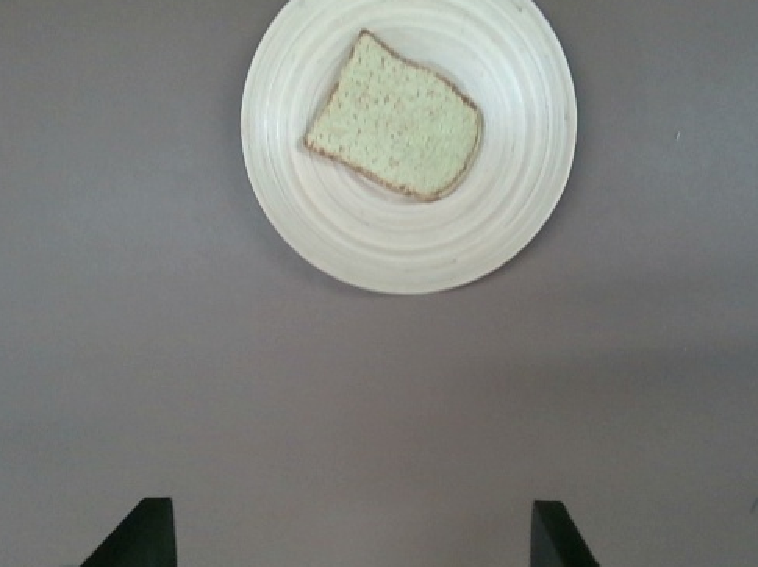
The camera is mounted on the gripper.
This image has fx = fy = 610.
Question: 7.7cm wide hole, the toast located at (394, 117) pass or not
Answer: no

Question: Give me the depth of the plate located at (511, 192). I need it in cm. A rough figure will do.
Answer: 57cm

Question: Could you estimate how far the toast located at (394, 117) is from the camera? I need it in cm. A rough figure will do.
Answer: 56cm

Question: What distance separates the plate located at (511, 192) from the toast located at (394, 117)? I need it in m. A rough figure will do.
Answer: 0.13m

